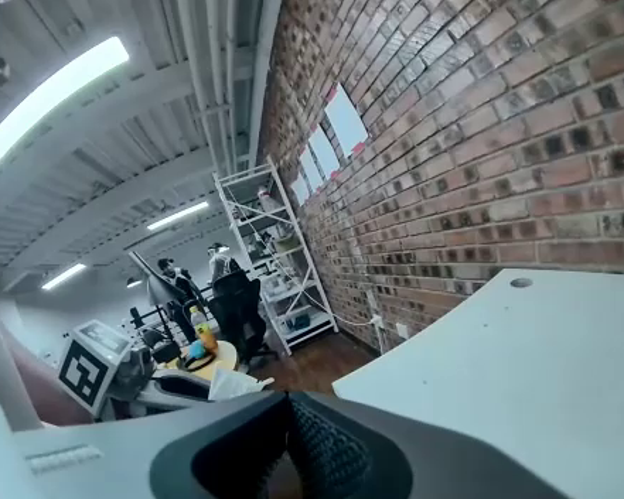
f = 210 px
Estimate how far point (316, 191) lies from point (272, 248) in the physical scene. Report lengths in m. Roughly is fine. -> 0.9
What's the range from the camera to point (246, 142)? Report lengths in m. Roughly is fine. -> 3.1
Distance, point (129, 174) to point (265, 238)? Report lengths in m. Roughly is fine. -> 2.5
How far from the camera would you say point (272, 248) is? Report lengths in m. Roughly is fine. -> 2.2
